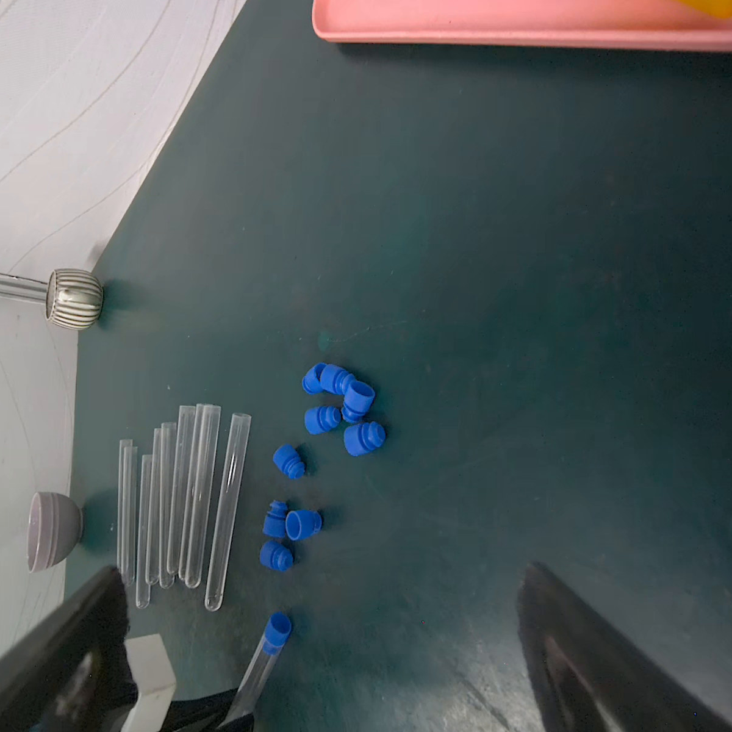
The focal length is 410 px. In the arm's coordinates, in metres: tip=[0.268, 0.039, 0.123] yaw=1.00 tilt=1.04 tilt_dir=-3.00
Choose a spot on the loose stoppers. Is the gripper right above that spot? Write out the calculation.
Loose stoppers: at (363, 438)
Going straight down, the gripper lands at: (529, 539)
Error right in the picture ~ -0.079 m
Error up in the picture ~ 0.042 m
Picture right, in the arm's axes = (cos(yaw), sin(yaw)) = (cos(1.00), sin(1.00)) = (0.540, 0.841)
Picture up, in the arm's axes = (-sin(yaw), cos(yaw)) = (-0.841, 0.540)
Move = error right * picture right + error up * picture up = -0.079 * (0.540, 0.841) + 0.042 * (-0.841, 0.540) = (-0.078, -0.044) m
Target = tip + move = (0.268, 0.039) + (-0.078, -0.044) = (0.190, -0.005) m
Length of the move = sqrt((-0.078)**2 + (-0.044)**2) = 0.090 m
Lined up (within 0.02 m)? 0.090 >= 0.02, so no
